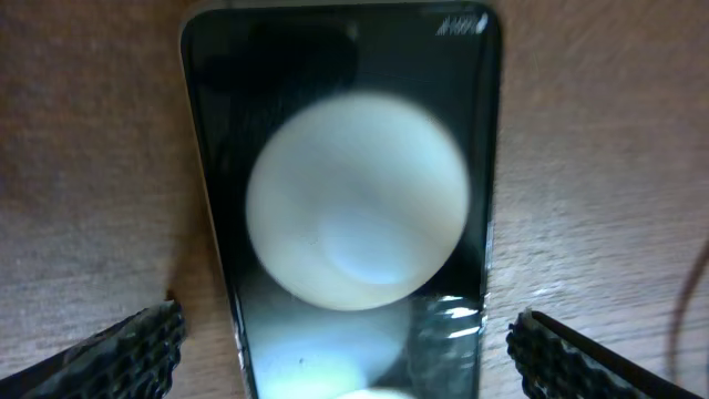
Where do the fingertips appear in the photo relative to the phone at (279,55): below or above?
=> below
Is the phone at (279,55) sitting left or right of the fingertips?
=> left
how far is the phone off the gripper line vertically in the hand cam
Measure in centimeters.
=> up by 6.6
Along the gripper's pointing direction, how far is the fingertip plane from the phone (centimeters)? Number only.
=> 1.8
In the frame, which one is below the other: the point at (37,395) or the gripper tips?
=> the point at (37,395)
